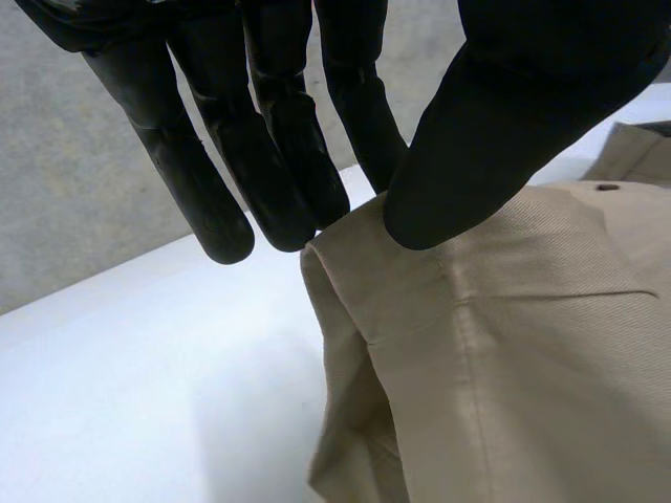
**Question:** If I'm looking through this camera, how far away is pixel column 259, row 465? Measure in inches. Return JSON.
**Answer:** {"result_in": 12.5}

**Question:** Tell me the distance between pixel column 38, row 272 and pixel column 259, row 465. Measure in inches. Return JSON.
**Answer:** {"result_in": 21.0}

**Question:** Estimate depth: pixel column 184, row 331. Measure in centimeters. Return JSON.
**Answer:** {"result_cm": 48.0}

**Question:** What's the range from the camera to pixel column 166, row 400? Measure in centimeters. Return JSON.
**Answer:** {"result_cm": 39.1}

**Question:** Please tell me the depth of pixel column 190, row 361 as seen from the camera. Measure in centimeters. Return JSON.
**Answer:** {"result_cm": 43.5}

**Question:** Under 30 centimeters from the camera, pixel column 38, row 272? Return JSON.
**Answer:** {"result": false}

